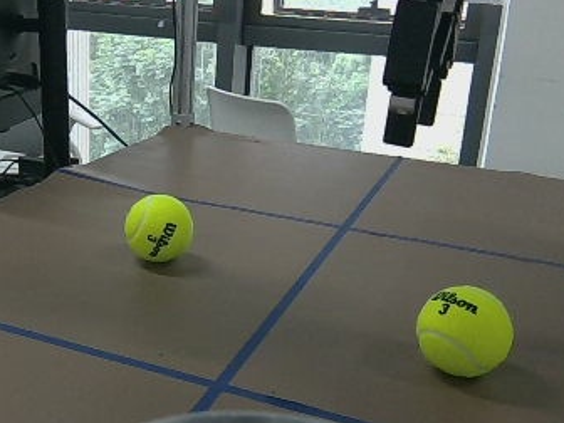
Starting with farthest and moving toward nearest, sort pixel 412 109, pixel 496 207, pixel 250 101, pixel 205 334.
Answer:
pixel 250 101, pixel 496 207, pixel 205 334, pixel 412 109

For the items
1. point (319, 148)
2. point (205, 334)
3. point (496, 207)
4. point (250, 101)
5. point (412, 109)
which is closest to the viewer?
point (412, 109)

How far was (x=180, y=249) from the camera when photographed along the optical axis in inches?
30.05

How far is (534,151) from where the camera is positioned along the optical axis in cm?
236.1

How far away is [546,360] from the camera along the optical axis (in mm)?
661

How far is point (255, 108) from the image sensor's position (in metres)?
2.12

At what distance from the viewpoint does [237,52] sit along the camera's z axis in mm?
2798

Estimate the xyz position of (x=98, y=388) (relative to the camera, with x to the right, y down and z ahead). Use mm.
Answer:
(-130, 126, 542)

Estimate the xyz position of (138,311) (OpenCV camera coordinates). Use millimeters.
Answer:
(-124, 87, 664)

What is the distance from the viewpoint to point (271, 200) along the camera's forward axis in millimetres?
1003

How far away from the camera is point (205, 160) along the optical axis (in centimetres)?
116.5

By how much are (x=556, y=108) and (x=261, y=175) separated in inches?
57.74

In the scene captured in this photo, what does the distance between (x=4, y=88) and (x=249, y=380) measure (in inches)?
28.52

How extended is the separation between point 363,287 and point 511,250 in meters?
0.22

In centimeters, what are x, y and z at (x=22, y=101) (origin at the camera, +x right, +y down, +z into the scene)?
(-40.2, -17.2, 117.6)

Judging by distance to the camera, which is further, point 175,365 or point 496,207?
point 496,207

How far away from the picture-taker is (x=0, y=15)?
1.07 m

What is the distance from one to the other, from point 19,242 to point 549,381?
0.51m

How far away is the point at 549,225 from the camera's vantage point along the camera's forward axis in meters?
1.00

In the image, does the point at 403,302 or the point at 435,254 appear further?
the point at 435,254

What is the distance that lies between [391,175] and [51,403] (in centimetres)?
74.7

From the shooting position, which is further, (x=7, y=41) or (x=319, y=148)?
(x=319, y=148)

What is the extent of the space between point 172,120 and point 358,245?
59.9 centimetres
